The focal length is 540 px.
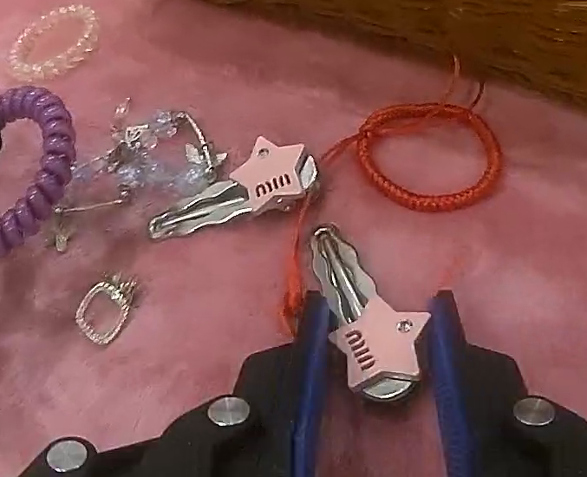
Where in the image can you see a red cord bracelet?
(433, 157)

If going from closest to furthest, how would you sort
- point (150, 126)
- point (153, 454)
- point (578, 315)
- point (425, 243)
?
point (153, 454) → point (578, 315) → point (425, 243) → point (150, 126)

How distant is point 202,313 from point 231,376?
0.020 meters

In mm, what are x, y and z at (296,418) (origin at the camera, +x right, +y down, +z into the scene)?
(0, 29, 83)

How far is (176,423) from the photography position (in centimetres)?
8.1

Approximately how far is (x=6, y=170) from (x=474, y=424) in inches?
7.26

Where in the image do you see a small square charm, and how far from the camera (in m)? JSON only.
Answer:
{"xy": [102, 307], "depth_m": 0.147}

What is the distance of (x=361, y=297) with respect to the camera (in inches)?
5.11

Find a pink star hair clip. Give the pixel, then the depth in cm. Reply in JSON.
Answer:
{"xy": [377, 343], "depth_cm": 11.7}

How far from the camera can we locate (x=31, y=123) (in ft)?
0.646

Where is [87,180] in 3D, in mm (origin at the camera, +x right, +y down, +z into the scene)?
(-71, -18, 174)

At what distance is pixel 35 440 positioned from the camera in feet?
0.419

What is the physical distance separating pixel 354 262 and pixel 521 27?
0.083 m

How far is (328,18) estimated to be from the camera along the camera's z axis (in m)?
0.190

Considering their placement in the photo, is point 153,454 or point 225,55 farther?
point 225,55

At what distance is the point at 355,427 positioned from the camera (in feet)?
0.384

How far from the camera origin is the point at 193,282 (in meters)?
0.147

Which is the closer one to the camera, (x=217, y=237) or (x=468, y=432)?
(x=468, y=432)

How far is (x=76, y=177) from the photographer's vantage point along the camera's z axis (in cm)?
17.6
